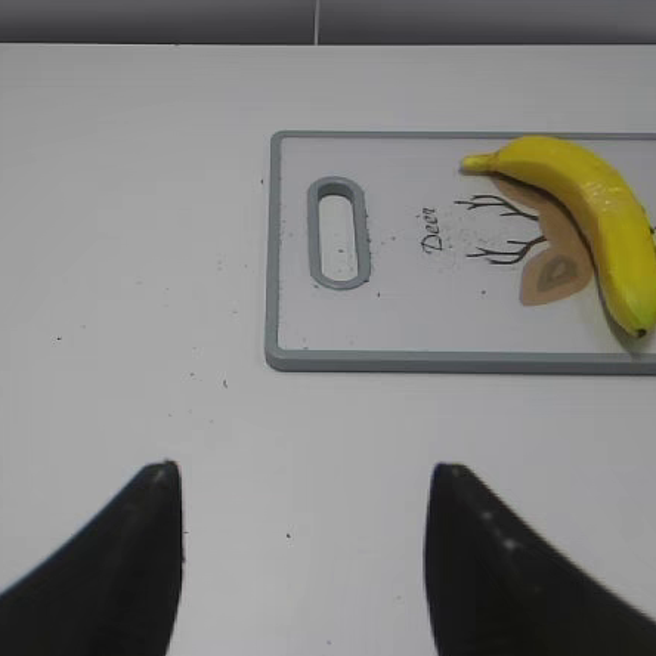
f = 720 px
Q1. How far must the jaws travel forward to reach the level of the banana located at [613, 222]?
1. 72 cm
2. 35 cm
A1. 2

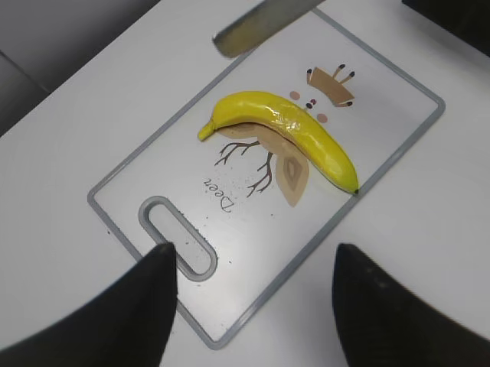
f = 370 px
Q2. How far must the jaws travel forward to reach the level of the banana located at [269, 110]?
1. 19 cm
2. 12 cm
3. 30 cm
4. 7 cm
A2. 3

